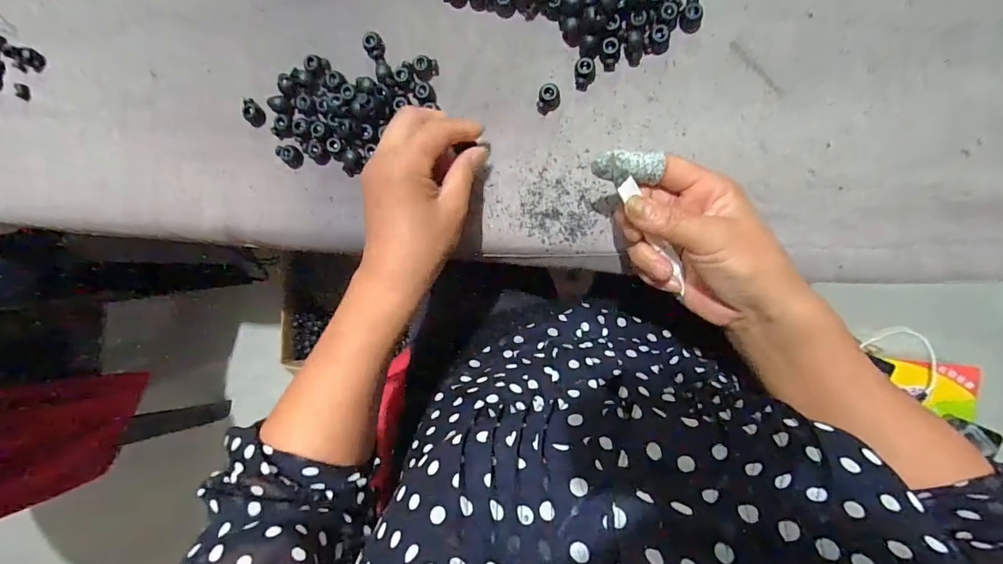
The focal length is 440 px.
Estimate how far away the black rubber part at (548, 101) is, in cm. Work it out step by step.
Edges: (546, 83), (546, 115)
Real span ≈ 2.5 cm
Span in pixels = 115 - 83 = 32 px
Depth = focal length * real span / span in pixels = 440 * 2.5 / 32 = 34.4 cm
